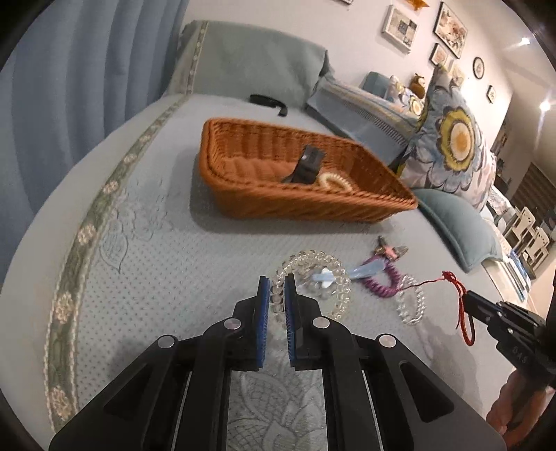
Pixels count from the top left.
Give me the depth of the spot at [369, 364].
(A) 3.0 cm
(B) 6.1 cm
(B) 6.1 cm
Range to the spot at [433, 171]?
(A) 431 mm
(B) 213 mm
(A) 431 mm
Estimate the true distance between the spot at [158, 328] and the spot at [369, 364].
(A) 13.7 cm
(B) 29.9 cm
(A) 13.7 cm
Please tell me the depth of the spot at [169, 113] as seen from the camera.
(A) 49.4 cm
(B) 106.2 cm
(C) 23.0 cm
(A) 49.4 cm
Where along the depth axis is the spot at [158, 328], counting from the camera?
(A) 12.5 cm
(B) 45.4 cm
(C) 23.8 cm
(A) 12.5 cm
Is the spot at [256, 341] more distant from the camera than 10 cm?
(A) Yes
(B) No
(B) No
